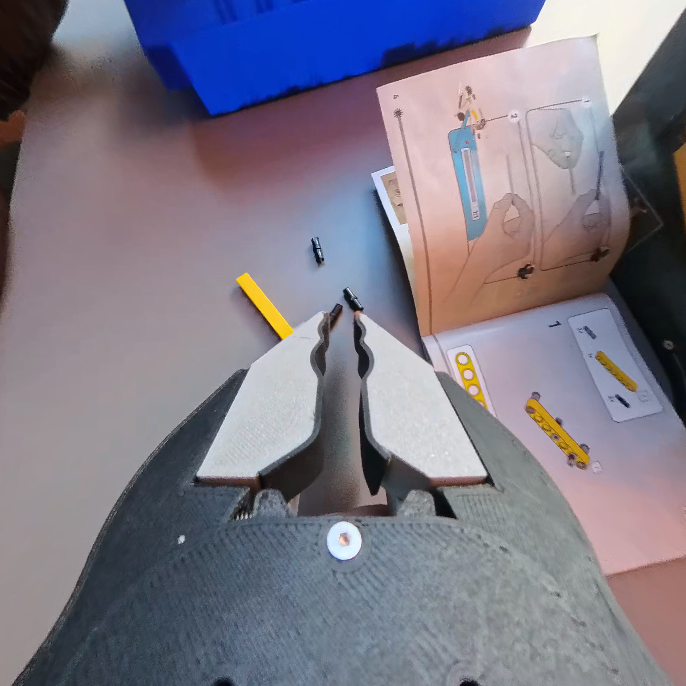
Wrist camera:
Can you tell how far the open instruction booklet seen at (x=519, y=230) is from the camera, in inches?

I'd say 5.2 in.

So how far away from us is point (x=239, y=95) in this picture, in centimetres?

The depth is 21.7 cm.

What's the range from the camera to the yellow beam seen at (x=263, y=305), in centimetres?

Estimated at 16.9 cm.

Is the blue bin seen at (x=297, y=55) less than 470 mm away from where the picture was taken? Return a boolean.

True

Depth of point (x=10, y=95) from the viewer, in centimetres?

The camera is 26.1 cm from point (x=10, y=95).

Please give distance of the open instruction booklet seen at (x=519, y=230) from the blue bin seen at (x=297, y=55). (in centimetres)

Close to 20.2 cm.

